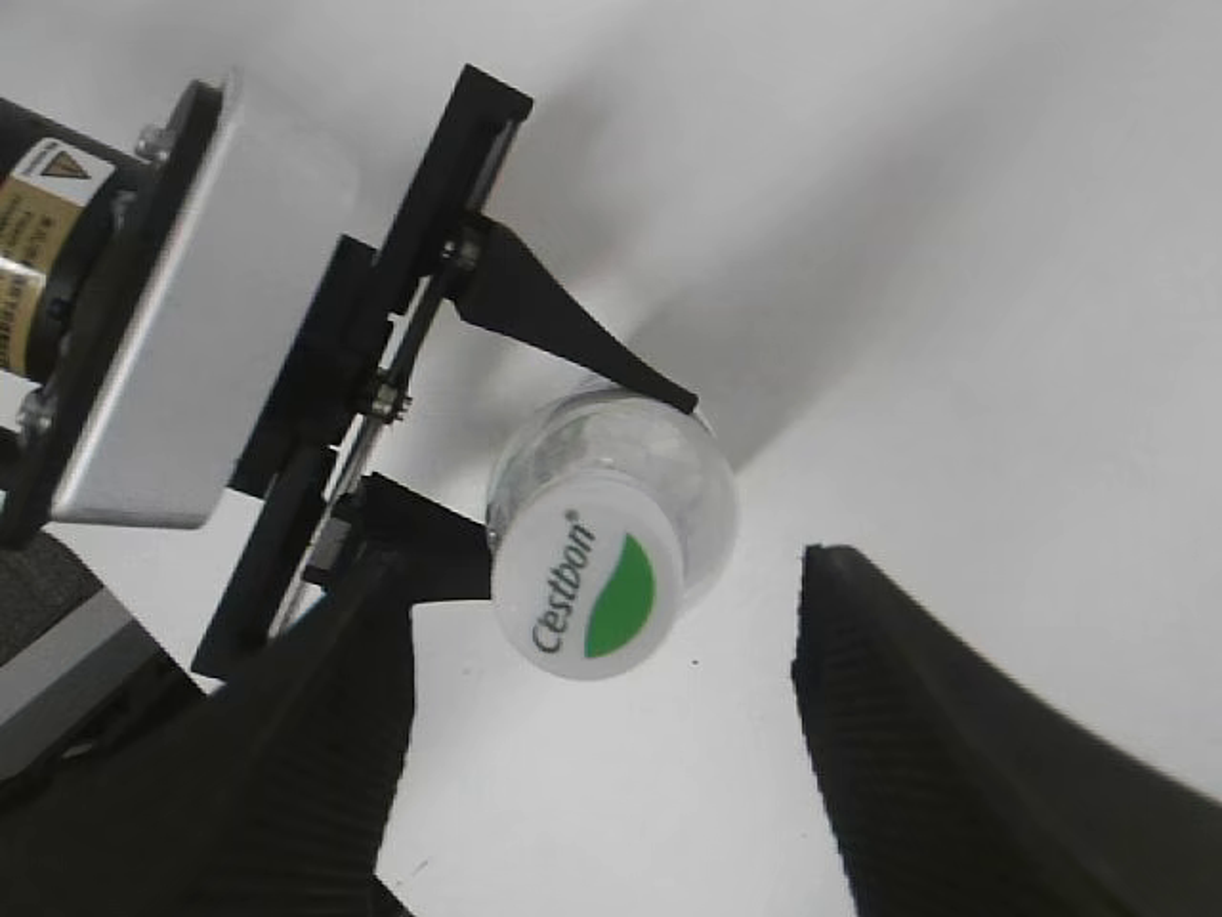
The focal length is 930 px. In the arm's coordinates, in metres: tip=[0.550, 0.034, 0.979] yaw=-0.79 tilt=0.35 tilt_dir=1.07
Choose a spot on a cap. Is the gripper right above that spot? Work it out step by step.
Cap: pixel (587, 583)
Spot straight below the gripper: (622, 565)
Gap right in the picture ≈ -0.006 m
Gap up in the picture ≈ -0.003 m
Picture right, in the arm's axes = (cos(yaw), sin(yaw)) = (cos(-0.79), sin(-0.79)) = (0.704, -0.710)
Picture up, in the arm's axes = (-sin(yaw), cos(yaw)) = (0.710, 0.704)
Move = gap right * picture right + gap up * picture up = -0.006 * (0.704, -0.710) + (-0.003) * (0.710, 0.704) = (-0.006, 0.002) m
Target = tip + move = (0.550, 0.034) + (-0.006, 0.002) = (0.544, 0.036) m
Length of the move = sqrt((-0.006)^2 + 0.002^2) = 0.006 m
Lined up (within 0.02 m)? 0.006 < 0.02, so yes
